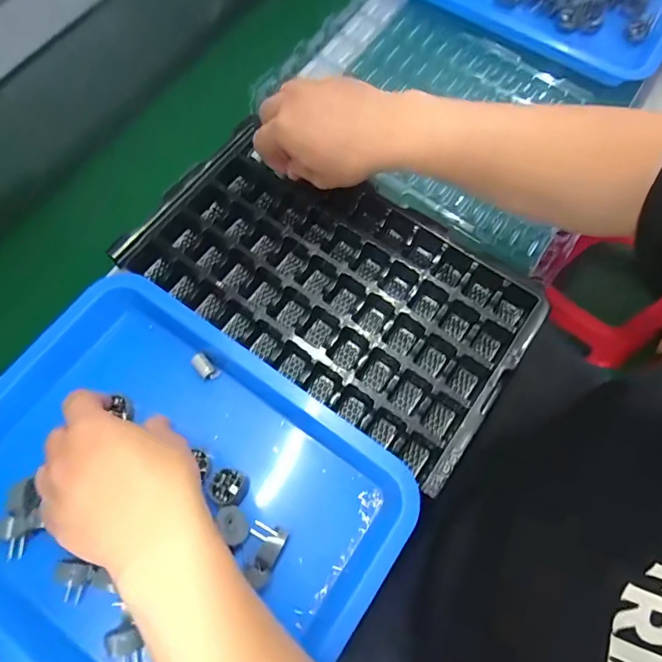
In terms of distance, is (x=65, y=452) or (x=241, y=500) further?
(x=241, y=500)

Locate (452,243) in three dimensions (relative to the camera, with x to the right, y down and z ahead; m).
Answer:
(0.112, -0.080, 0.409)

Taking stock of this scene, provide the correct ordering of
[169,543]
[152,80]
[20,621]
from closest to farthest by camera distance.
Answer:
1. [169,543]
2. [20,621]
3. [152,80]

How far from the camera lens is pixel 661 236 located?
308 millimetres

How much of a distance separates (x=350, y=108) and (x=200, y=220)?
0.17m

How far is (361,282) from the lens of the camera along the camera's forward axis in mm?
401

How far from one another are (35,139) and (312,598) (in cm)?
253.6

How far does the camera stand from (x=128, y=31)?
1.94 m

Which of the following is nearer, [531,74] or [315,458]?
[315,458]

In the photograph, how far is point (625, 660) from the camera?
0.704 feet

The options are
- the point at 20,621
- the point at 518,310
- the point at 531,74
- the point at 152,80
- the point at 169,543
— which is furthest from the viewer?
the point at 152,80

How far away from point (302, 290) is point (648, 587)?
0.999 ft

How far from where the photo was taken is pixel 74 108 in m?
2.12

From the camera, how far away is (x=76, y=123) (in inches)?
85.81

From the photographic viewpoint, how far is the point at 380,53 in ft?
1.72

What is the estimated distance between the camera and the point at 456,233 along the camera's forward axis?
0.42 metres

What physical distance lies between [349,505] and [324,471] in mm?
33

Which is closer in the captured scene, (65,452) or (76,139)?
(65,452)

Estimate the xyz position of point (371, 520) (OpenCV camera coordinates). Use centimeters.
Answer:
(3.3, 15.1, 35.6)

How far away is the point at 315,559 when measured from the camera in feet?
1.14

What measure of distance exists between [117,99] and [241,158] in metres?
2.16

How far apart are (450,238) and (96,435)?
0.33 metres

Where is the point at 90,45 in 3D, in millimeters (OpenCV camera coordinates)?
(-1057, -1253, 1957)
